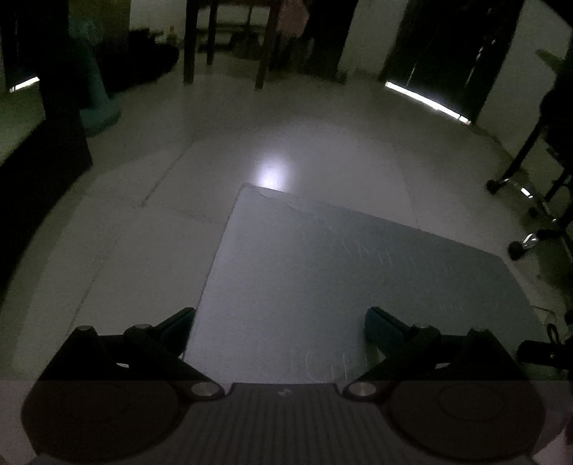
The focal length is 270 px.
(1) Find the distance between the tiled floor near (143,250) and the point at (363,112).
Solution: approx. 0.998 m
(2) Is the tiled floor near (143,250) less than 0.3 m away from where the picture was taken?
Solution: no
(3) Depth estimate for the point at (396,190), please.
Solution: approx. 0.682 m
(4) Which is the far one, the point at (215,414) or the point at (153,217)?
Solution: the point at (153,217)
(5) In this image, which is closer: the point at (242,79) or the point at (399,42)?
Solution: the point at (242,79)
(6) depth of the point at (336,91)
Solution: approx. 1.127 m
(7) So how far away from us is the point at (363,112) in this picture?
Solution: approx. 1.013 m
